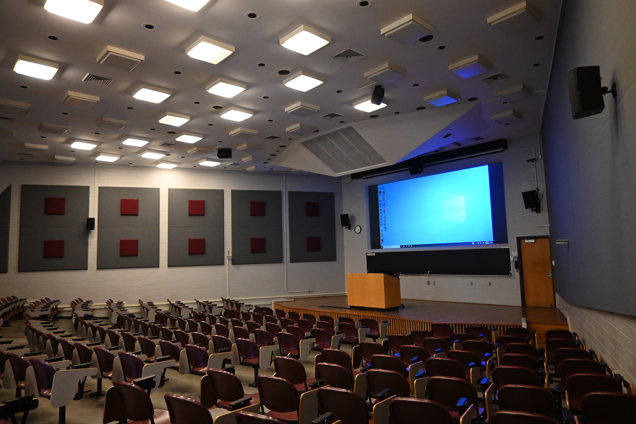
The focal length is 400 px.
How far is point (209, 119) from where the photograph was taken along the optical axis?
9109 mm

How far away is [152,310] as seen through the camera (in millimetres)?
9945

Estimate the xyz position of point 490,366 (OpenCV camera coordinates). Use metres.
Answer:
(1.93, 1.73, 4.49)

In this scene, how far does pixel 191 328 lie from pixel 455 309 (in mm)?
6571

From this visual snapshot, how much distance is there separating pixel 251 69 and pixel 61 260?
973cm

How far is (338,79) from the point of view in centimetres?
714

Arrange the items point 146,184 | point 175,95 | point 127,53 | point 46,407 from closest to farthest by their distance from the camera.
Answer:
point 46,407 < point 127,53 < point 175,95 < point 146,184

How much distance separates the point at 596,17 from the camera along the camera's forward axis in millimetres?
3553

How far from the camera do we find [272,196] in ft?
49.3

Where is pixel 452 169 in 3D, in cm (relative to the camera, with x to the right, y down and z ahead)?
(412, -130, 1233)

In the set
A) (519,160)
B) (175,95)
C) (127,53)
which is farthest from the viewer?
(519,160)

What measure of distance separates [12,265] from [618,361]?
14495mm

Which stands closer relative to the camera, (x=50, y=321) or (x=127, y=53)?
(x=127, y=53)

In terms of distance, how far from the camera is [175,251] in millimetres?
13672

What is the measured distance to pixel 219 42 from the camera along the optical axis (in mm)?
5750

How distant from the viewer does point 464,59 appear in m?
6.49

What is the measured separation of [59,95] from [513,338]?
8781mm

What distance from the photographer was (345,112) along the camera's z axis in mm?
8836

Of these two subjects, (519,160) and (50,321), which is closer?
(50,321)

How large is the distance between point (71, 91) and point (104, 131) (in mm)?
2545

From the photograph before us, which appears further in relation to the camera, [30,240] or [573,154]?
[30,240]

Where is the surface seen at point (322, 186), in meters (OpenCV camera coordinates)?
(0.16, -1.01, 15.61)

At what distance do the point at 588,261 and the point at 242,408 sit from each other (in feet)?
14.2
